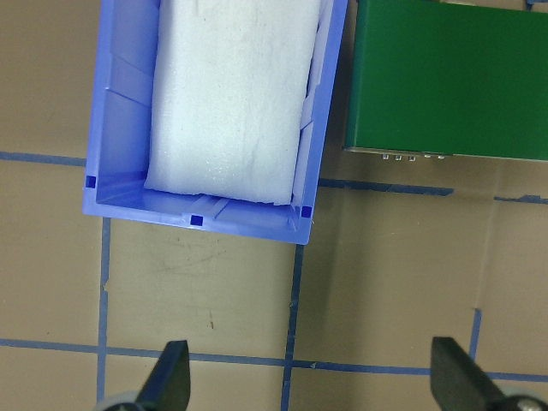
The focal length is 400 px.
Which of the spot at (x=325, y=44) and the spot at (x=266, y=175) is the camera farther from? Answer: The spot at (x=266, y=175)
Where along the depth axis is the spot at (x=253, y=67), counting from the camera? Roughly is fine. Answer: 43 centimeters
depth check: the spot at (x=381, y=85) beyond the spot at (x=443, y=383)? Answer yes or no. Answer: Yes
